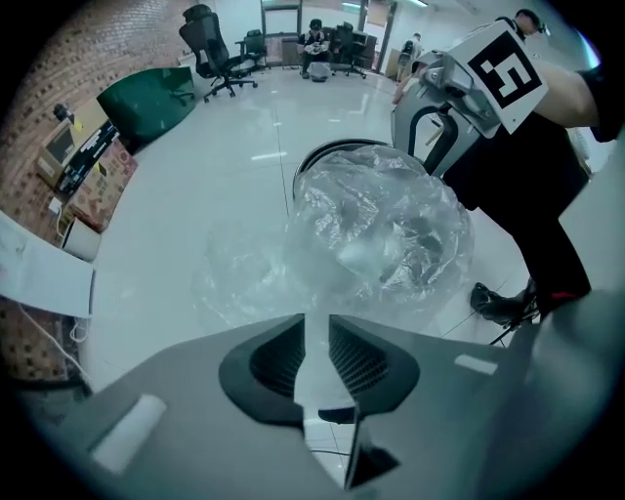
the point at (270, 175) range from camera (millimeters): 559
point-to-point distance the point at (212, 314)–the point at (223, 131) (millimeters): 1066
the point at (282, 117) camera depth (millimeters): 794
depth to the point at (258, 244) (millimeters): 439
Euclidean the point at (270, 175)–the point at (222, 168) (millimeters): 262
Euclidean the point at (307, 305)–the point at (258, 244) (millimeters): 233
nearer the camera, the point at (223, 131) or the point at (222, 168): point at (222, 168)
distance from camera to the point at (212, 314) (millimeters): 349
